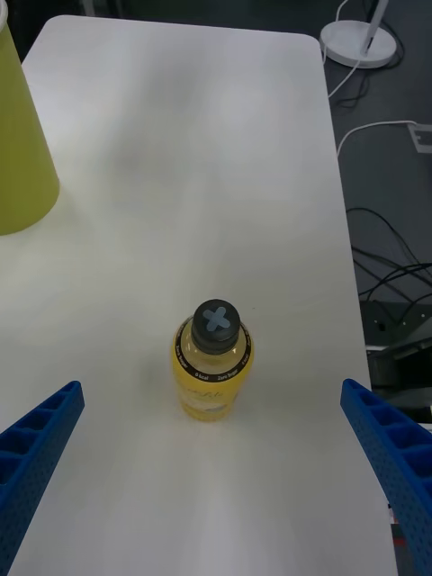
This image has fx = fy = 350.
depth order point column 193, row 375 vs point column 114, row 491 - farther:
Point column 114, row 491.
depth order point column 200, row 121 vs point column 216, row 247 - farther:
Point column 200, row 121.
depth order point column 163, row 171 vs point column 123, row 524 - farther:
Point column 163, row 171.
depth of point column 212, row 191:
54.7 cm.
